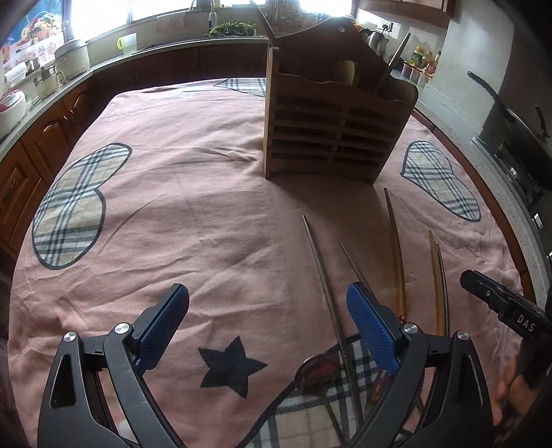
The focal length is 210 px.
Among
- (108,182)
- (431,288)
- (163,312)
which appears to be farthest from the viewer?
(108,182)

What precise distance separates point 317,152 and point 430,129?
49.1cm

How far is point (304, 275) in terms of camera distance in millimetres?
168

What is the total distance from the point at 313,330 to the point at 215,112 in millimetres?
336

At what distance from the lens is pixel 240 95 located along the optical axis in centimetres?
36.3

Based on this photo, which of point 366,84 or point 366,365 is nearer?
point 366,365

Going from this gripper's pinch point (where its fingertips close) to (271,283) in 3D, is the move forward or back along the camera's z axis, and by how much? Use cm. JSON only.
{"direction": "forward", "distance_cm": 3.1}

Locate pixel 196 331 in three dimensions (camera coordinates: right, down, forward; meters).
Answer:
(-0.049, 0.074, 0.133)

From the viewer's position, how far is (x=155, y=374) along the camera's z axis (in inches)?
4.30

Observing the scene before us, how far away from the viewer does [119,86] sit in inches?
33.51

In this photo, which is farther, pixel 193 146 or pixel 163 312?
pixel 193 146

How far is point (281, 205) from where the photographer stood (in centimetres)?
20.8

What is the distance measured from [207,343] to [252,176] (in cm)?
16.9

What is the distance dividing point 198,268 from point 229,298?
35mm

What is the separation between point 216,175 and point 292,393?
217mm

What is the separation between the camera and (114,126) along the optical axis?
0.289m

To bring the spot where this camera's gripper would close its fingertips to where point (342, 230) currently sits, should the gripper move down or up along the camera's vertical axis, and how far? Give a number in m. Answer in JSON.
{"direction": "up", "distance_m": 0.031}

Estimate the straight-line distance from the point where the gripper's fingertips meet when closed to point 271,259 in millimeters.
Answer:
44

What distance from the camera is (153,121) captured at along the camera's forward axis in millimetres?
294

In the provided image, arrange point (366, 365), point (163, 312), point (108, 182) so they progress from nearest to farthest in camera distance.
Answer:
point (163, 312)
point (366, 365)
point (108, 182)

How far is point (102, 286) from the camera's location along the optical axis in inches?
5.49

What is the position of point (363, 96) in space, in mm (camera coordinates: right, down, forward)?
(87, -115, 149)

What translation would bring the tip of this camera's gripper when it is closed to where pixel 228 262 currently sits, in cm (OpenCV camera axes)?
(-3.0, -0.6, 3.8)

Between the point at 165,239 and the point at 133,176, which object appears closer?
the point at 165,239

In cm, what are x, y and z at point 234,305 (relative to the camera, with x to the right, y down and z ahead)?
(-2.3, 5.8, 14.8)

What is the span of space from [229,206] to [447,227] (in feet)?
0.925

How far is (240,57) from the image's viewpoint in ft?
2.967
